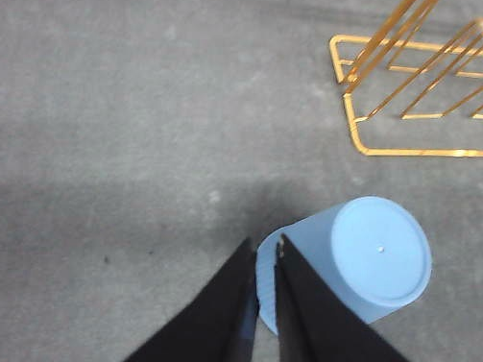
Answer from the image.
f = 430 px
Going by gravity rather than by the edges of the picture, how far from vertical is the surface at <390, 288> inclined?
86°.
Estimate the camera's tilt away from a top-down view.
26°.
